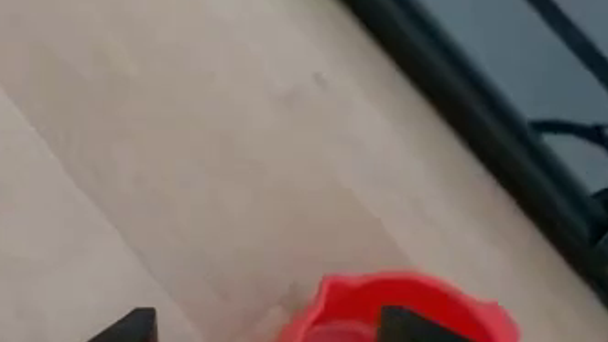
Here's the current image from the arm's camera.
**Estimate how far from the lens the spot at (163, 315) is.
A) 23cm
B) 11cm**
A)

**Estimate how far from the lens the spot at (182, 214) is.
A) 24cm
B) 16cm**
A)

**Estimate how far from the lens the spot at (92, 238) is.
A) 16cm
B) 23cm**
B)

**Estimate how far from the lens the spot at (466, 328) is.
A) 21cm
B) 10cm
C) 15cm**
A)

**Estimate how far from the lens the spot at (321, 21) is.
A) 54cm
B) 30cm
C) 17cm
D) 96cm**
B)

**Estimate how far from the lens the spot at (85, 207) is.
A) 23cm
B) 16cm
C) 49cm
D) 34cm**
A)

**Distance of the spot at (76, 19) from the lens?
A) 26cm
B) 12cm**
A)

